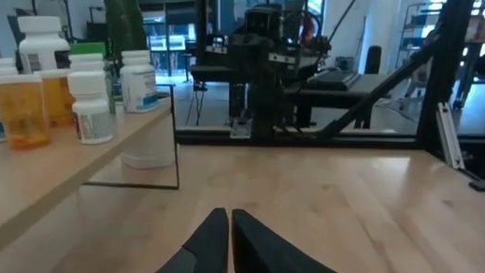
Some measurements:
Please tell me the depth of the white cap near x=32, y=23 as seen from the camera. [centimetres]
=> Approximately 38.5 centimetres.
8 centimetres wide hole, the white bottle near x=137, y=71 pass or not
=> Yep.
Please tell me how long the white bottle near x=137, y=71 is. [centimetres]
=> Approximately 8.2 centimetres.
